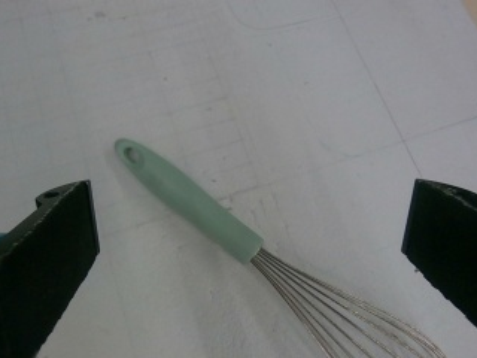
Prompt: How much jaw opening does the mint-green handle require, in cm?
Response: 2.2cm.

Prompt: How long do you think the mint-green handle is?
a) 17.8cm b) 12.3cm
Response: b)

